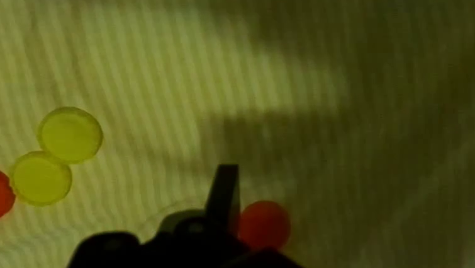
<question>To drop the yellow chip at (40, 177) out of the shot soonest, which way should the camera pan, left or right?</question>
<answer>Right.</answer>
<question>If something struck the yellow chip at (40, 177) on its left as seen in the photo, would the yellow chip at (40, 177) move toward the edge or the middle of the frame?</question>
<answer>The middle.</answer>
